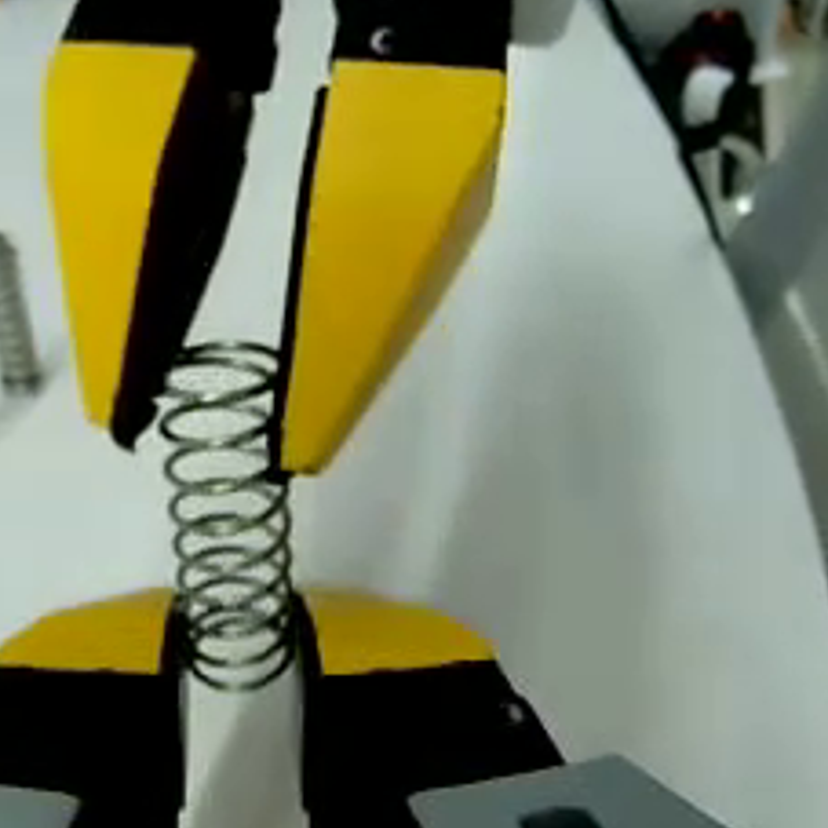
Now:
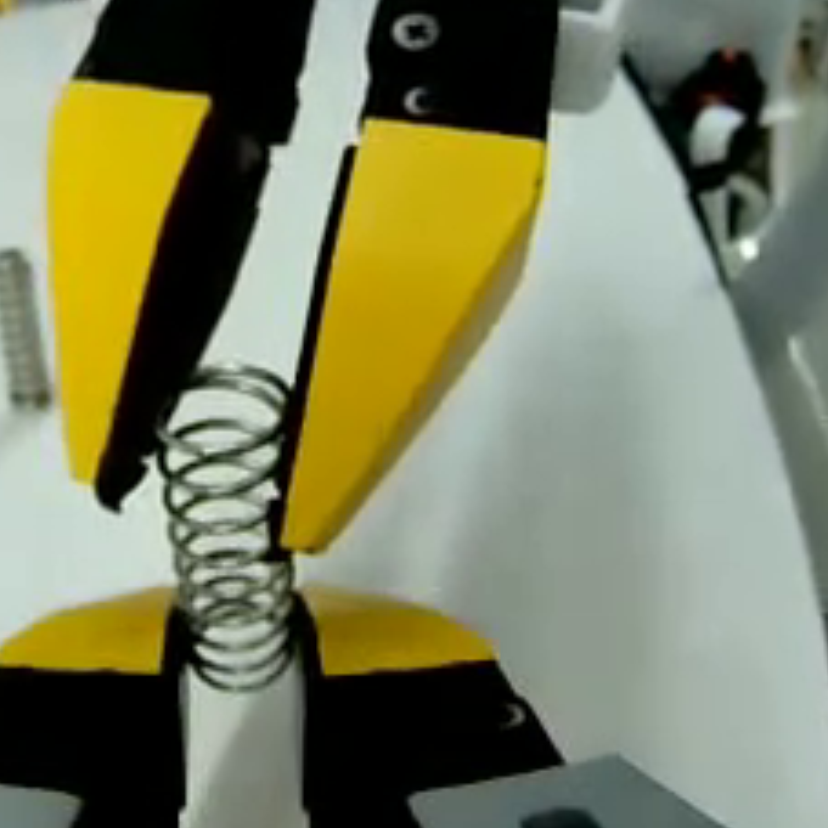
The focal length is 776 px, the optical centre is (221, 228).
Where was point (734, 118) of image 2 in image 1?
[725, 77]
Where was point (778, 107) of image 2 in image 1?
[768, 65]
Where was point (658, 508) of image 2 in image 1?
[656, 468]
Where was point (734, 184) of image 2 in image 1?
[728, 144]
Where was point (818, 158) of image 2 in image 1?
[810, 114]
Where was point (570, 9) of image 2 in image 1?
out of view
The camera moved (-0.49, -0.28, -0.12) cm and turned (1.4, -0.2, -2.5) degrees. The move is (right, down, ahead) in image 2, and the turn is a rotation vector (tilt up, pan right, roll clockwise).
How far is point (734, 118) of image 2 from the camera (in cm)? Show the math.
Same point in image 1: (725, 77)
Lens distortion: too large to triangulate
Estimated depth ≈ 82.3 cm
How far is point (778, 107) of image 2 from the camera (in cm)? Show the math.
Same point in image 1: (768, 65)
Lens distortion: too large to triangulate
Estimated depth ≈ 93.4 cm
